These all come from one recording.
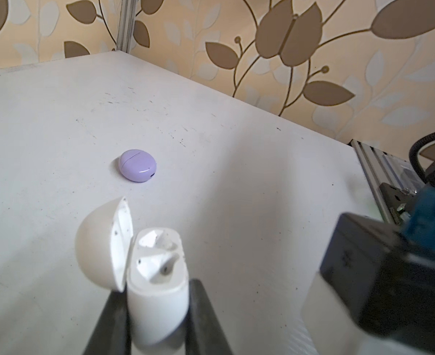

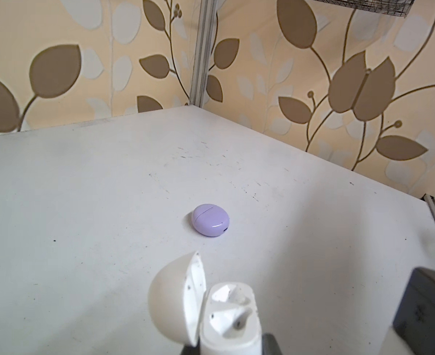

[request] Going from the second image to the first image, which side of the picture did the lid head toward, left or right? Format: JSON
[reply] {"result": "left"}
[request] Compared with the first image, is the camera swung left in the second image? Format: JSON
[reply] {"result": "yes"}
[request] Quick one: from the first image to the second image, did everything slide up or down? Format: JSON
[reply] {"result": "down"}
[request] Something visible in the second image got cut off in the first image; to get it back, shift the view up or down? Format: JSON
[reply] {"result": "up"}
